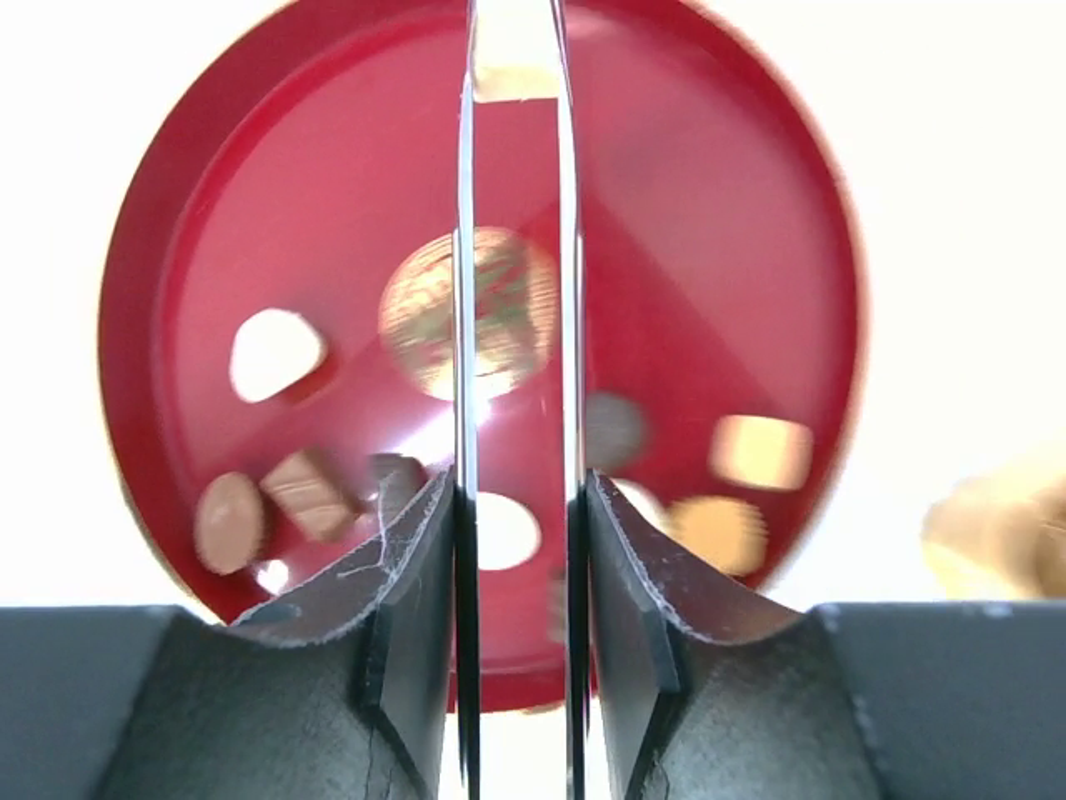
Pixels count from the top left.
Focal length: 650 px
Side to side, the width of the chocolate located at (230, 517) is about 1.1in.
